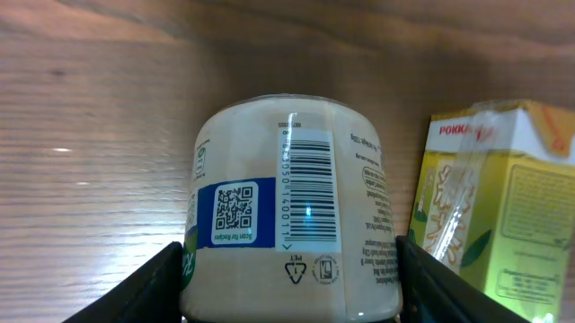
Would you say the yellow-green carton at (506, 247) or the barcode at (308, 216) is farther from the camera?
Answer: the yellow-green carton
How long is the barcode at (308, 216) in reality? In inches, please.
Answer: 1.1 in
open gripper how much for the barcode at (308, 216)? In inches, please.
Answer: 0.6 in
